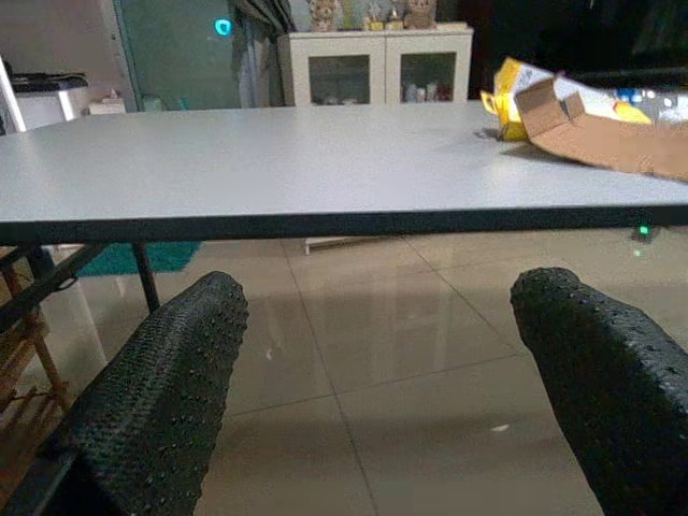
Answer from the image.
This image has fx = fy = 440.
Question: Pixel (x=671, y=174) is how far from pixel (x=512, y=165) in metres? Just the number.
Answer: 0.135

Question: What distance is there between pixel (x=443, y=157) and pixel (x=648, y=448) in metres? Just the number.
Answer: 0.432

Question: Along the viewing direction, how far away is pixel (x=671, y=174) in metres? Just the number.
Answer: 0.386

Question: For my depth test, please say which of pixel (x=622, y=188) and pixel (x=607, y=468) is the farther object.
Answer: pixel (x=622, y=188)

